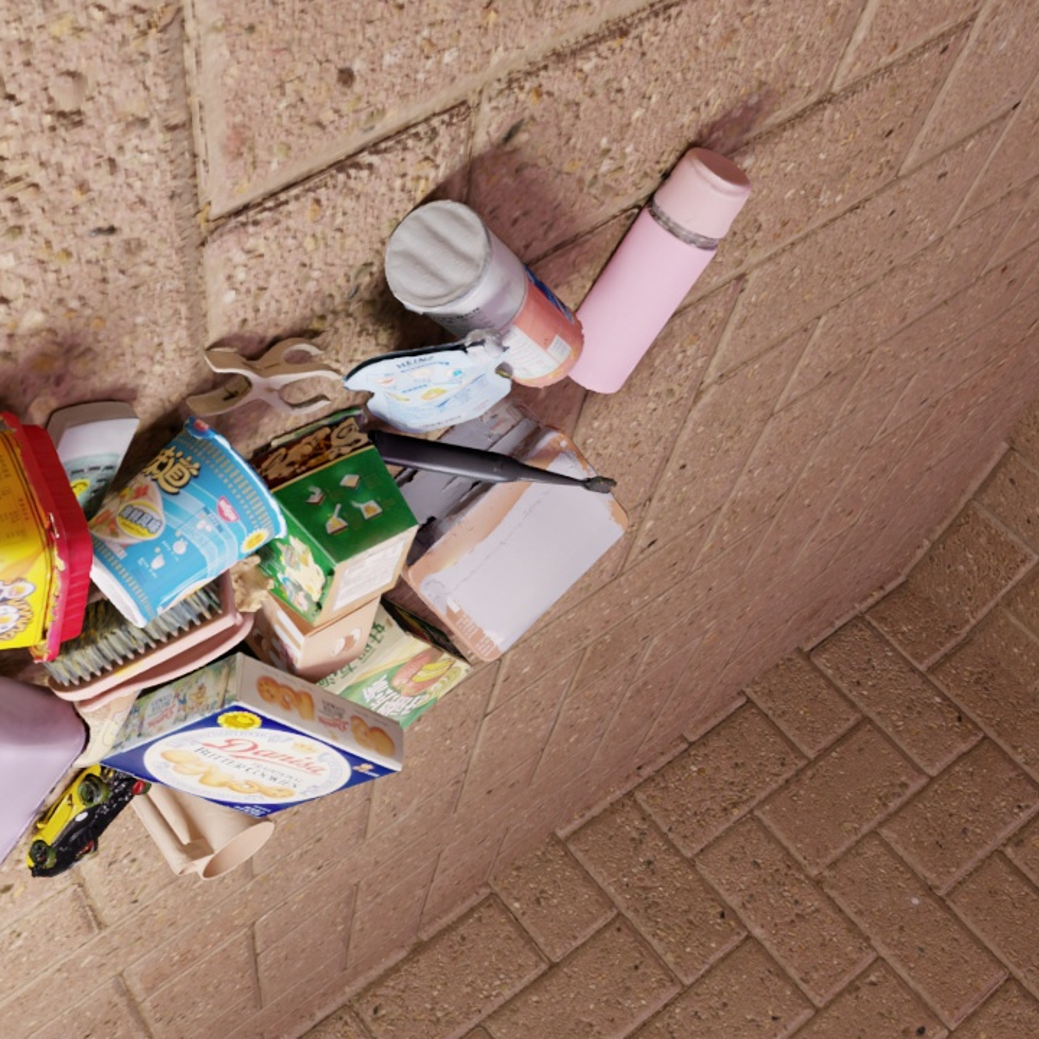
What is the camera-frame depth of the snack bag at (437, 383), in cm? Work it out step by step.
Edges: (344, 386), (504, 348)
Actual size across the view ≈ 11.3 cm
Apparent size = √((504 − 344)² + (386 − 348)²) = 164 px
Focal length ≈ 1320 px
Distance = focal length × actual size / apparent size = 1320 × 11.3 / 164 = 91.0 cm
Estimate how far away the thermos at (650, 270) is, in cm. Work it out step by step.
Edges: (727, 157), (576, 384)
Actual size across the view ≈ 21.7 cm
Apparent size = √((727 − 576)² + (384 − 157)²) = 273 px
Distance = focal length × actual size / apparent size = 1320 × 21.7 / 273 = 104.9 cm
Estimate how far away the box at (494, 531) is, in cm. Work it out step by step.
Edges: (572, 440), (405, 607)
Actual size across the view ≈ 19.9 cm
Apparent size = √((572 − 405)² + (607 − 440)²) = 236 px
Distance = focal length × actual size / apparent size = 1320 × 19.9 / 236 = 111.3 cm
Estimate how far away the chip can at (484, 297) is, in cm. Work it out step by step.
Edges: (401, 221), (561, 380)
Actual size across the view ≈ 15.6 cm
Apparent size = √((561 − 401)² + (380 − 221)²) = 226 px
Distance = focal length × actual size / apparent size = 1320 × 15.6 / 226 = 91.1 cm
